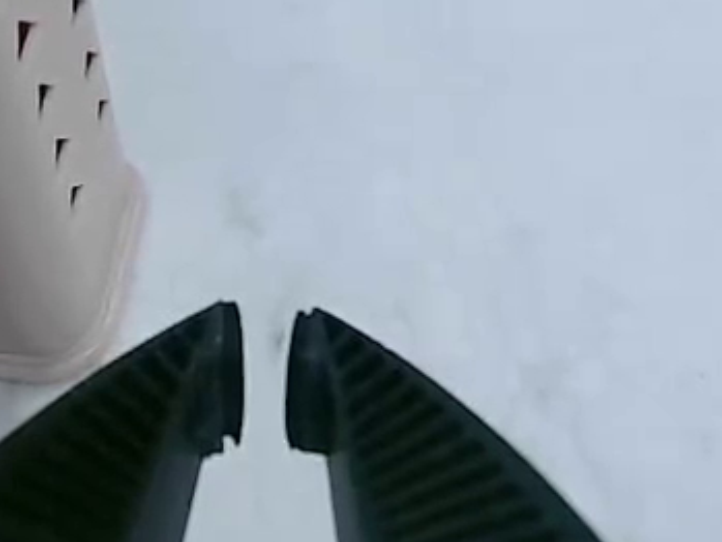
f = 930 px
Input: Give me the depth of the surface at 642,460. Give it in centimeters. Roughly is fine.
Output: 23 cm
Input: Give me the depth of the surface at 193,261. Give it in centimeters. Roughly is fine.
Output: 25 cm
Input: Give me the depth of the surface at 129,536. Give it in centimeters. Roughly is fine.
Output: 9 cm
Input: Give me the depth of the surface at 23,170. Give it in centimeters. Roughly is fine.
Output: 17 cm
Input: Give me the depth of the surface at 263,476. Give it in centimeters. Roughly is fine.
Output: 22 cm
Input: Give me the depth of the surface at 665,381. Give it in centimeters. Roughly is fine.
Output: 24 cm
